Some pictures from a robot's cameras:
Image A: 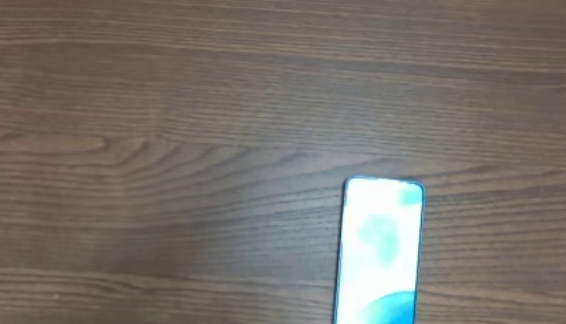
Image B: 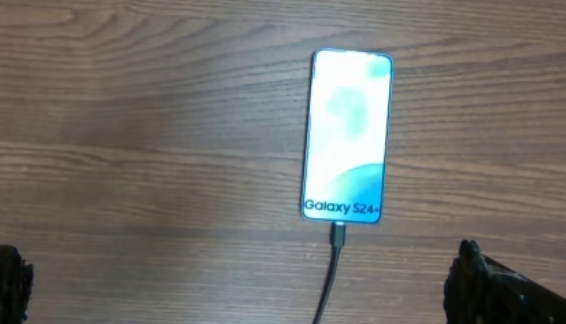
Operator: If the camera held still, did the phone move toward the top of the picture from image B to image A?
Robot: No.
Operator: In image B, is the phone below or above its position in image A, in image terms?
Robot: Above.
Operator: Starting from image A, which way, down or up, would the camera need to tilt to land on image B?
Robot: Down.
